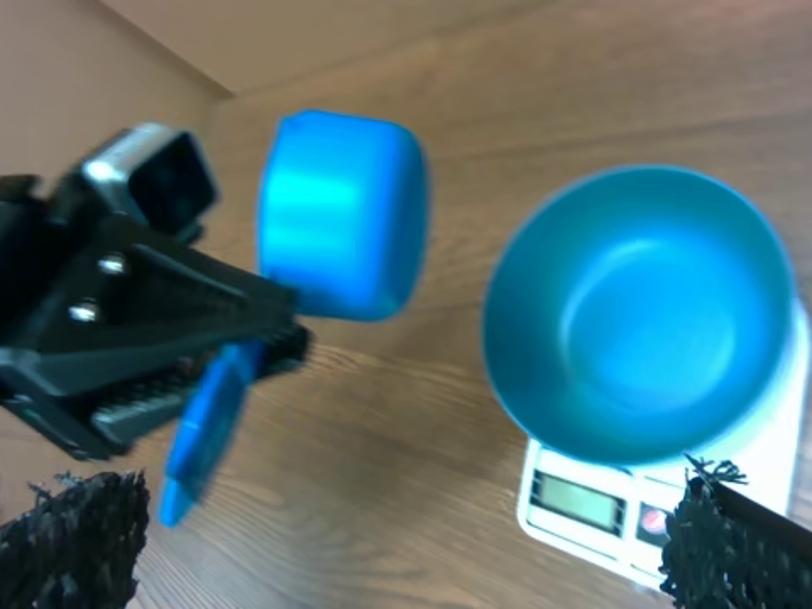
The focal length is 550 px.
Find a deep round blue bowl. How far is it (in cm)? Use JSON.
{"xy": [640, 305], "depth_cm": 35.0}
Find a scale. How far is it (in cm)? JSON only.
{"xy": [594, 508], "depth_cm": 35.2}
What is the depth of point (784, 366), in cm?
24.1
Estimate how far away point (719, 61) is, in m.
0.405
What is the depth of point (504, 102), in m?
0.527
